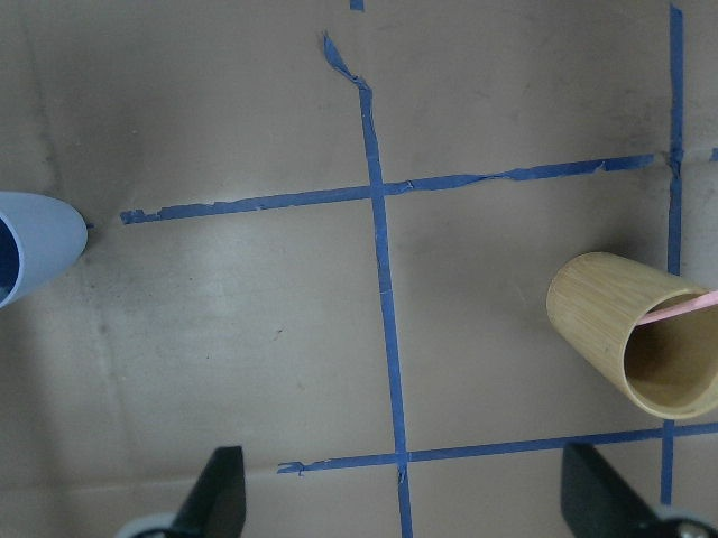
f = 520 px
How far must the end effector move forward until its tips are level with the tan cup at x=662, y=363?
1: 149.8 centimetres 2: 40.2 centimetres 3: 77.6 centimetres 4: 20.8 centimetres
4

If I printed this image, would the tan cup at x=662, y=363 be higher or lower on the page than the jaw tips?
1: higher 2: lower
1

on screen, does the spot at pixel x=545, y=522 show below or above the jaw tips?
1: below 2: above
1

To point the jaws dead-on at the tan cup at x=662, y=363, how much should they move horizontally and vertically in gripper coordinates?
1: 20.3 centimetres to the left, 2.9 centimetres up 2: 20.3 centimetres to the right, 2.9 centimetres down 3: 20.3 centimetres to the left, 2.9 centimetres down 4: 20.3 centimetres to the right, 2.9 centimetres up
2

